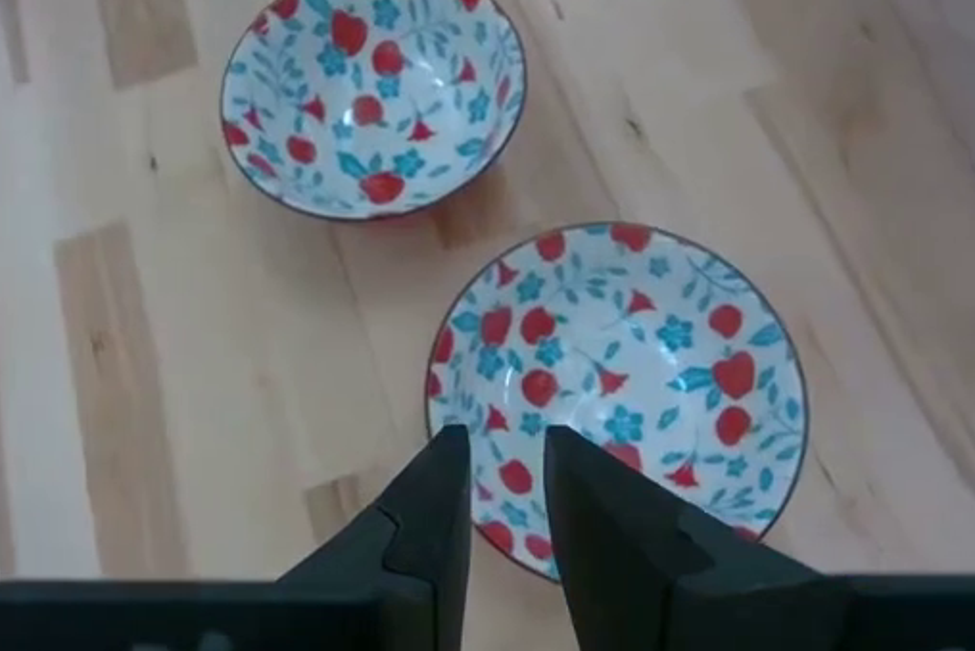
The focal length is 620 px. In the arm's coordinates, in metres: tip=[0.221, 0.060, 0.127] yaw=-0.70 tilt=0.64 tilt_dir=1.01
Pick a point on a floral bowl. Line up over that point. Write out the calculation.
Floral bowl: at (373, 85)
Spot straight below the gripper: (508, 480)
Offset right in the image ~ -0.058 m
Offset up in the image ~ 0.179 m
Image right, in the arm's axes = (cos(yaw), sin(yaw)) = (cos(-0.70), sin(-0.70)) = (0.765, -0.644)
Image up, in the arm's axes = (-sin(yaw), cos(yaw)) = (0.644, 0.765)
Move = offset right * image right + offset up * image up = -0.058 * (0.765, -0.644) + 0.179 * (0.644, 0.765) = (0.071, 0.174) m
New position = tip + move = (0.221, 0.060) + (0.071, 0.174) = (0.292, 0.234) m
Distance to move = sqrt(0.071**2 + 0.174**2) = 0.188 m
Lined up already (within 0.02 m)? 0.188 >= 0.02, so no
